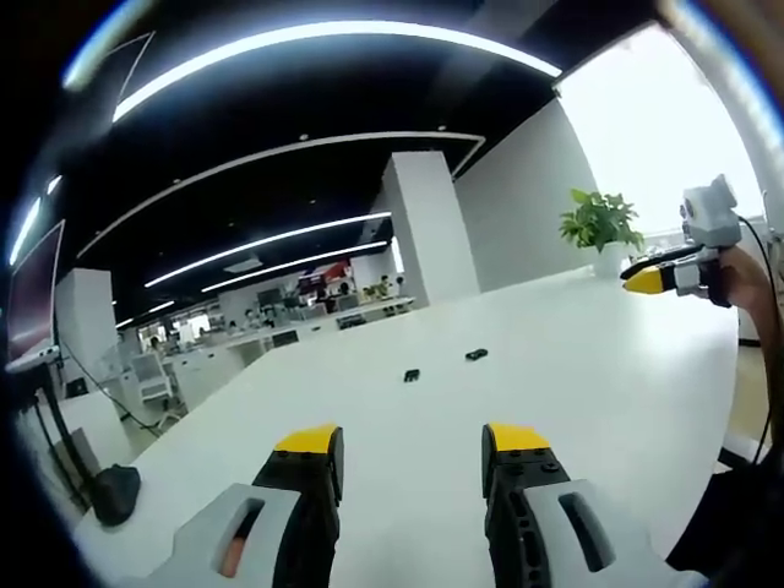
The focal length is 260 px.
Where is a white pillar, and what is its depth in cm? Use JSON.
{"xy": [423, 205], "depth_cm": 276.4}
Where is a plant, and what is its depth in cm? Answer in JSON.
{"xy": [600, 221], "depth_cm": 69.6}
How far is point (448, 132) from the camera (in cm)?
252.6
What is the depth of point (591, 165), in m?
1.640
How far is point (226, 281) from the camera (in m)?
4.465
